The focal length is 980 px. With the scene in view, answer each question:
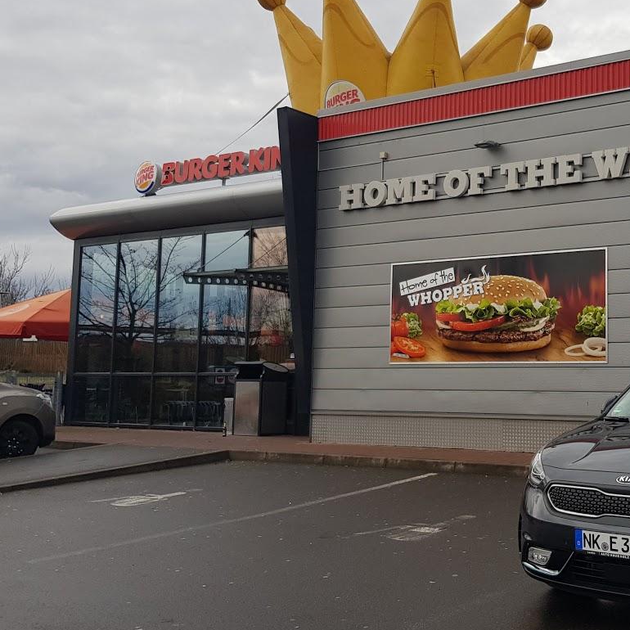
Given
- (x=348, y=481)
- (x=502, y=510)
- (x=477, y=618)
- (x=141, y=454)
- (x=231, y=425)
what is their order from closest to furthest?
(x=477, y=618) < (x=502, y=510) < (x=348, y=481) < (x=141, y=454) < (x=231, y=425)

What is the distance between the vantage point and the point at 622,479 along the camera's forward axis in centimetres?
530

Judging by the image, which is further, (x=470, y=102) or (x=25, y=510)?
(x=470, y=102)

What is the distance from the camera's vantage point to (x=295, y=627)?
226 inches

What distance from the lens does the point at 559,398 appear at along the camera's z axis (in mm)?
13576

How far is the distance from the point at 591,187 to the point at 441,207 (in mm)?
2473

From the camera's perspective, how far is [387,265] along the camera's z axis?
1555 cm

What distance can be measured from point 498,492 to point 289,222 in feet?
21.8

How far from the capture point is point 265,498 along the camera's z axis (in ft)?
35.4

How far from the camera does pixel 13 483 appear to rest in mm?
12053

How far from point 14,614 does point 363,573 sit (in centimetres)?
235

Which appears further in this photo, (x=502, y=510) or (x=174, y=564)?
(x=502, y=510)

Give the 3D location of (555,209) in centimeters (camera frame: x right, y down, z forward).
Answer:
(347, -152, 1384)

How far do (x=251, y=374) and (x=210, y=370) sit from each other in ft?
5.87

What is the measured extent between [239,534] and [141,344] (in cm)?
1247

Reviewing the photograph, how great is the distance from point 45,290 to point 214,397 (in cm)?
4790

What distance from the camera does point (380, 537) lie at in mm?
8410

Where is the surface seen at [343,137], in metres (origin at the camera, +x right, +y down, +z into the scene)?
(0.47, -2.99, 16.22)

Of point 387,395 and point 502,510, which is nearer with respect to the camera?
point 502,510

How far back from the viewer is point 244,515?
9782 millimetres

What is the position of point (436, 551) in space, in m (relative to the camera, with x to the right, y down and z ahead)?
(0.96, 1.85, 7.78)

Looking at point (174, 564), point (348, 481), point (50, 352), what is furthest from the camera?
point (50, 352)

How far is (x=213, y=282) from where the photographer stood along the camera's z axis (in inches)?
769
